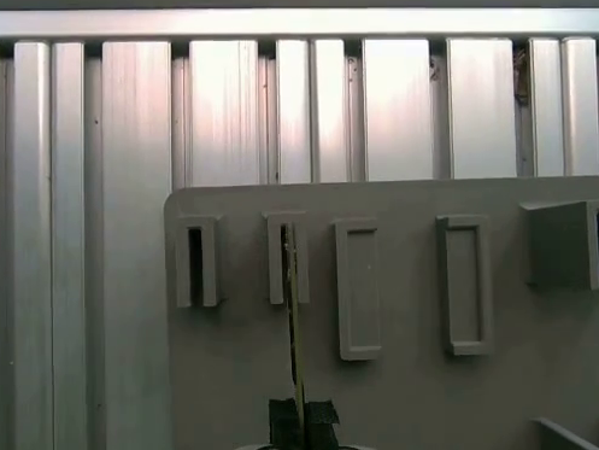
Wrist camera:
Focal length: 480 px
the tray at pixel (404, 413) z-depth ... 21.0 centimetres
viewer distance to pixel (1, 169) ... 20.9 centimetres
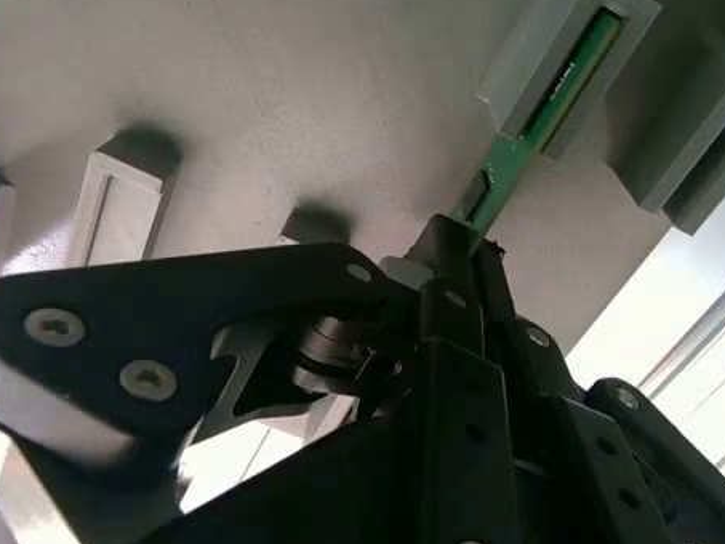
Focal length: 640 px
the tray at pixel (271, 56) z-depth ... 15.0 centimetres
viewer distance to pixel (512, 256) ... 16.9 centimetres
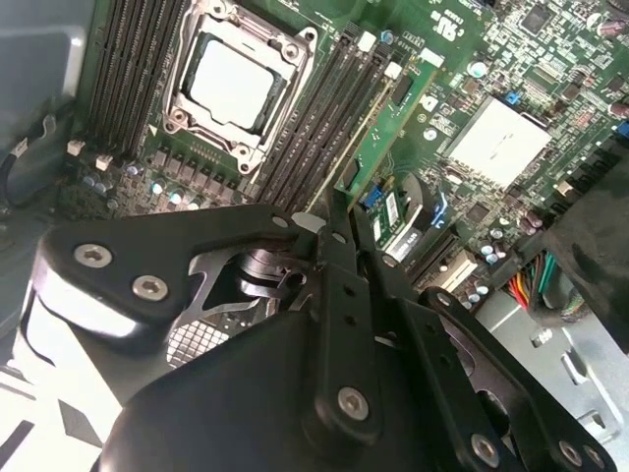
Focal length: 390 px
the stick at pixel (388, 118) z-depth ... 16.4 centimetres
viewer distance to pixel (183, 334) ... 28.2 centimetres
